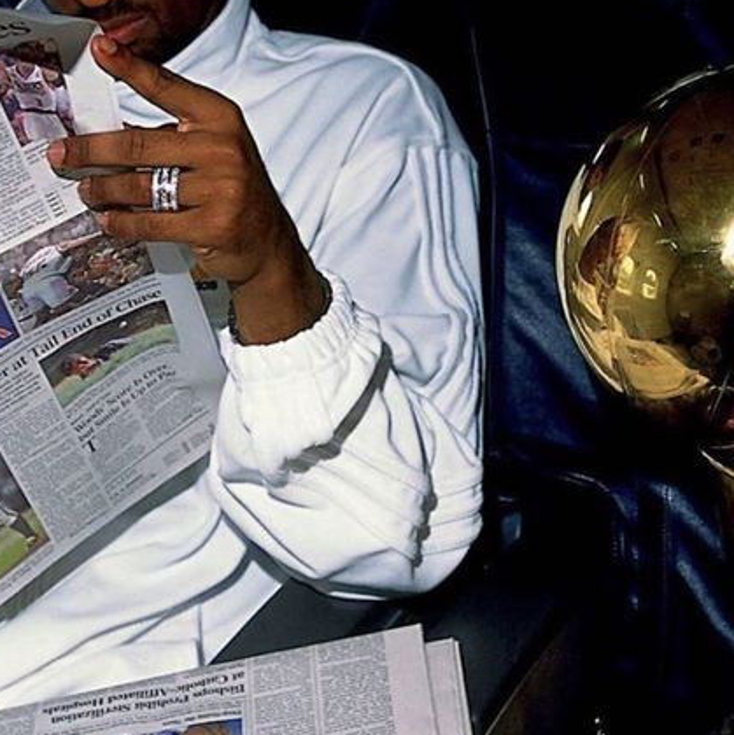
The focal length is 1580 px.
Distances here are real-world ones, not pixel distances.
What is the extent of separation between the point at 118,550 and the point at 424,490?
29cm

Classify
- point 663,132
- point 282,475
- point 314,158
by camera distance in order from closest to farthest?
point 663,132
point 282,475
point 314,158

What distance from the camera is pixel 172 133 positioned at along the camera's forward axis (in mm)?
1068

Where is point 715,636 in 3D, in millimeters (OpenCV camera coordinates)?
(336, 260, 1560)

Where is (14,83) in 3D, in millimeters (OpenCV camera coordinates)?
(-251, -203, 1115)

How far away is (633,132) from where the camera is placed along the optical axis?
104 centimetres

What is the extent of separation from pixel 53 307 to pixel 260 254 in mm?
161

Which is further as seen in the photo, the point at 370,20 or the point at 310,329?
the point at 370,20

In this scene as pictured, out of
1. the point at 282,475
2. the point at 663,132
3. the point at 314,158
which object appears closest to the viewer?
the point at 663,132

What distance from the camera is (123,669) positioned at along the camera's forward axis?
131 cm

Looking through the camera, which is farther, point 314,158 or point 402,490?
point 314,158

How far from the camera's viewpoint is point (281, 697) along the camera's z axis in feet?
3.72

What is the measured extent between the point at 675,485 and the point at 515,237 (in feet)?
0.93

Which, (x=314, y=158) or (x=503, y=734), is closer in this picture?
(x=503, y=734)

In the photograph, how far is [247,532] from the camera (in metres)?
1.30

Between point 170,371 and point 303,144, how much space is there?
1.10 feet

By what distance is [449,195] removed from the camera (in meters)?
1.44

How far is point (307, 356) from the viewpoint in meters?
1.17

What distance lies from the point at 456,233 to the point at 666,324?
1.53ft

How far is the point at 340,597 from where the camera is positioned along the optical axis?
1.31m

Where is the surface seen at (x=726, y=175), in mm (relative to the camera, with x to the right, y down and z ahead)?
(217, -116, 976)

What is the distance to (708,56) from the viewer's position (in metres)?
1.41

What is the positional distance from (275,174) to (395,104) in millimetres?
134
